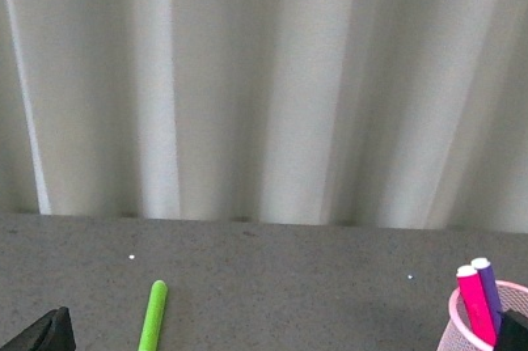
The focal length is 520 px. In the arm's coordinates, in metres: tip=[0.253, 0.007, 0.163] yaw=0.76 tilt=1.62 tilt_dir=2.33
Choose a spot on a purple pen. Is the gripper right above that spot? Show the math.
Purple pen: pixel (484, 266)
Spot straight below the gripper: below the image
Offset right in the image ≈ 0.176 m
Offset up in the image ≈ 0.233 m
Image right, in the arm's axes = (cos(yaw), sin(yaw)) = (cos(0.76), sin(0.76)) = (0.725, 0.689)
Image up, in the arm's axes = (-sin(yaw), cos(yaw)) = (-0.689, 0.725)
Move = offset right × image right + offset up × image up = 0.176 × (0.725, 0.689) + 0.233 × (-0.689, 0.725) = (-0.033, 0.290) m
Target = tip + move = (0.253, 0.007) + (-0.033, 0.290) = (0.220, 0.297) m
Length of the move = √((-0.033)² + 0.290²) = 0.292 m
Lined up (within 0.02 m)? 0.292 ≥ 0.02, so no
